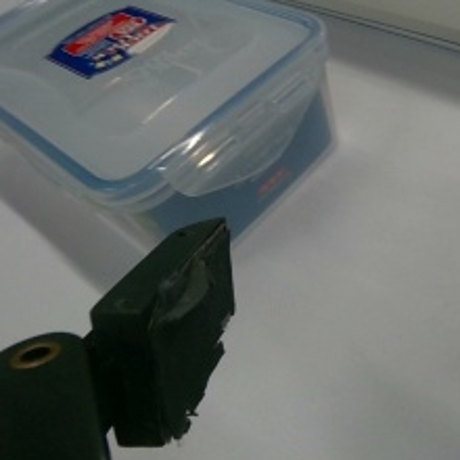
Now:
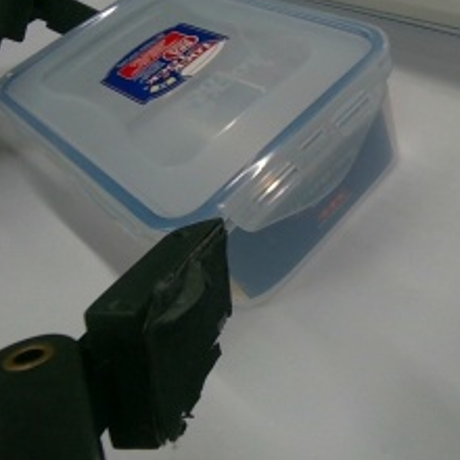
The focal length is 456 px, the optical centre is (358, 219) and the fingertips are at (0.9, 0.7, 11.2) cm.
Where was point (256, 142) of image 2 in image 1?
[198, 115]
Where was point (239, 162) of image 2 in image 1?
[180, 131]
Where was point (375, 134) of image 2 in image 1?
[313, 114]
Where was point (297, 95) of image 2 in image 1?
[238, 73]
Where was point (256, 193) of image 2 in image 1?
[196, 159]
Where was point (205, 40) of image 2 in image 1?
[153, 22]
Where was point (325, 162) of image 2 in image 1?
[263, 136]
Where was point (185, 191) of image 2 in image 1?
[126, 156]
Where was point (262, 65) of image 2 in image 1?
[206, 47]
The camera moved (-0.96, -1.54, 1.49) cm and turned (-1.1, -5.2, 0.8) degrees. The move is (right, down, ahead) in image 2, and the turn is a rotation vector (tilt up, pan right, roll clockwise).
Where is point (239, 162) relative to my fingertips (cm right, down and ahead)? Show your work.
Match in image 1: (180, 131)
Lens distortion: small
With the camera's turn undone = (180, 131) rotated by (1.1, 5.2, -0.8) degrees = (224, 127)
Disparity in y = 127 - 162 = -35 px
Pixels from centre = 127 - 219 = -92 px
Depth = (focal length * move down - pixels from centre * move ahead) / disparity = (456 * (-1.54) - (-92) * 1.49) / (-35) = (-702.24 - (-137.08)) / (-35) = -565.16 / (-35) = 16.1 cm
Right of the camera = (x - centre x) * depth / focal length = (239 - 358) * 16.1 / 456 = -4.2 cm
Down from the camera = (y - centre y) * depth / focal length = (162 - 219) * 16.1 / 456 = -2.0 cm
From the fingertips = (right, down, depth) - fingertips = (-4.2, -2.0, 16.1) - (0.9, 0.7, 11.2) = (-5.1, -2.7, 4.9) cm
Would the fingertips close on that exact spot? no
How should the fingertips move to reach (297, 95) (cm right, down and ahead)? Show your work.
Match in image 1: (238, 73)
Lens distortion: small
With the camera's turn undone = (238, 73) rotated by (1.1, 5.2, -0.8) degrees = (279, 68)
Disparity in y = 68 - 95 = -27 px
Pixels from centre = 68 - 219 = -151 px
Depth = (focal length * move down - pixels from centre * move ahead) / disparity = (456 * (-1.54) - (-151) * 1.49) / (-27) = (-702.24 - (-224.99)) / (-27) = -477.25 / (-27) = 17.7 cm
Right of the camera = (x - centre x) * depth / focal length = (297 - 358) * 17.7 / 456 = -2.4 cm
Down from the camera = (y - centre y) * depth / focal length = (95 - 219) * 17.7 / 456 = -4.8 cm
From the fingertips = (right, down, depth) - fingertips = (-2.4, -4.8, 17.7) - (0.9, 0.7, 11.2) = (-3.3, -5.5, 6.5) cm
Would the fingertips close on that exact spot? no
